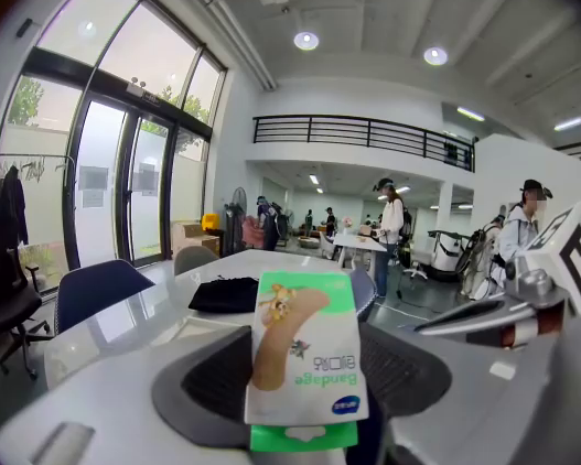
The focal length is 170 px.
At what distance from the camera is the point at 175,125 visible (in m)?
2.37

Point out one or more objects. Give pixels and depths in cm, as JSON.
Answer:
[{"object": "small package", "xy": [304, 347], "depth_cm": 8.1}]

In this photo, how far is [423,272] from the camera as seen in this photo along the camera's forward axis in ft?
9.65

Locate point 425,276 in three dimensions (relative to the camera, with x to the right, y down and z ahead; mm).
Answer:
(2804, 867, 2784)

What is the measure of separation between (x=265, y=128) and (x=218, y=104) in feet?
4.40

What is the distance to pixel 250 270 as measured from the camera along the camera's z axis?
75.6 centimetres

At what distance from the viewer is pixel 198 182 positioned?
3238mm

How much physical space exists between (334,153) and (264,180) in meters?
2.36

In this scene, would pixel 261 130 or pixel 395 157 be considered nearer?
pixel 395 157

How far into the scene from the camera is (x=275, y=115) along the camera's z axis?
3966mm

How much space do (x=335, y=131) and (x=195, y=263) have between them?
4.17 meters

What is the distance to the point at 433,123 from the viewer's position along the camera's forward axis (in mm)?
3002

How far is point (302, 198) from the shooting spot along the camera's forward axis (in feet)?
19.06

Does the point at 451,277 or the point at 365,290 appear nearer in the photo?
the point at 365,290

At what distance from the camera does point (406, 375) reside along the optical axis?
44 mm

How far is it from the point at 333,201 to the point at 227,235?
369.4 cm

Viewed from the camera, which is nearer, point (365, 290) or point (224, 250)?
point (365, 290)

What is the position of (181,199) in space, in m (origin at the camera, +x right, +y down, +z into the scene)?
(-2.052, -0.639, 2.858)
